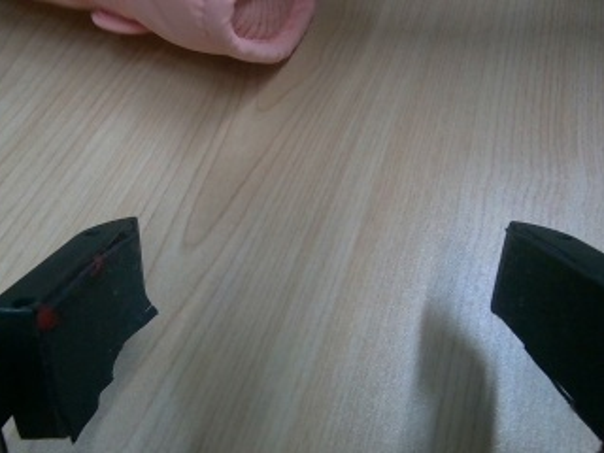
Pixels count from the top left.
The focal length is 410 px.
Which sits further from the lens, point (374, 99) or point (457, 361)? point (374, 99)
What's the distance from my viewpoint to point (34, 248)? 12.4 centimeters
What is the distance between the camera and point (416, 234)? 12.5 centimeters
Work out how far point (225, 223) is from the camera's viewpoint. 12.8 centimeters
